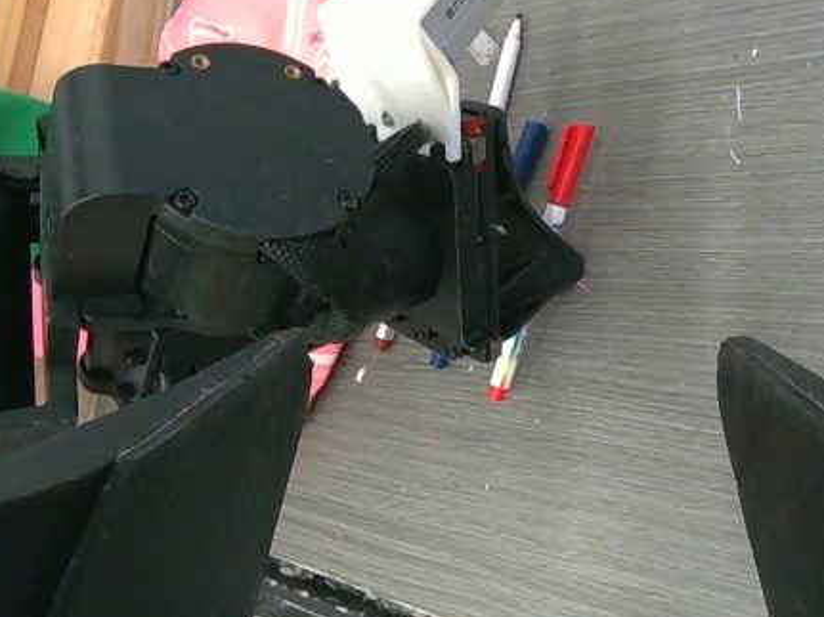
How far forward, along the gripper's axis, is the red pen cap at [576, 138] from the tips of the jaws in centimetres? Roughly is fine. Number only.
20

quick check: the red pen cap at [576, 138] left or right of the tool tip
right

